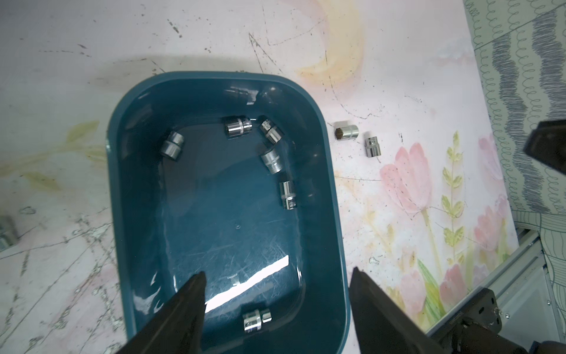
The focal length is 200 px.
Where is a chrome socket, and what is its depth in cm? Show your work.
Pixel: (286, 186)
Opposite edges: (285, 181), (291, 209)
Apparent span = √((291 − 285)² + (209 − 181)²) = 29 px
Actual span ≈ 3.0 cm
Distance from the camera = focal length × actual span / apparent span = 200 × 3.0 / 29 = 20.7 cm
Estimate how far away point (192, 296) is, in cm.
8.2
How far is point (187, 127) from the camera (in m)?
0.20
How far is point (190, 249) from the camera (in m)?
0.19
